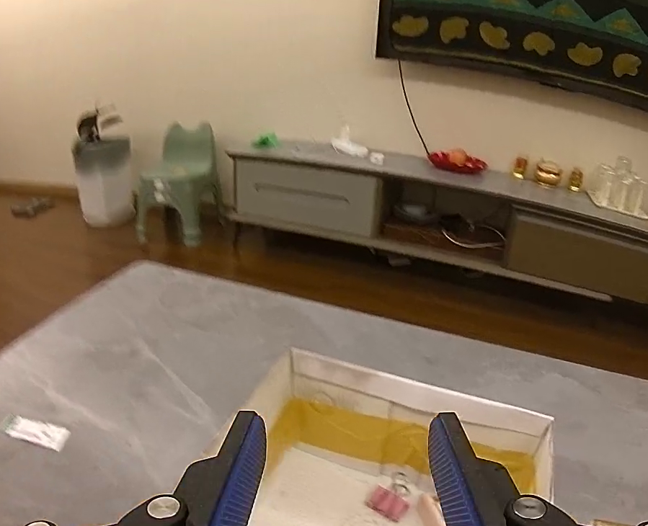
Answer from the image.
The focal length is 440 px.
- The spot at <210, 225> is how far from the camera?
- 2.22 m
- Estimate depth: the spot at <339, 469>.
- 0.38 m
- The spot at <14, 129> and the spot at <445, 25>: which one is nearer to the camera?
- the spot at <445, 25>
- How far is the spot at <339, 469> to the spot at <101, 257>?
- 1.85 m
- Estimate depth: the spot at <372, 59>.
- 1.71 m
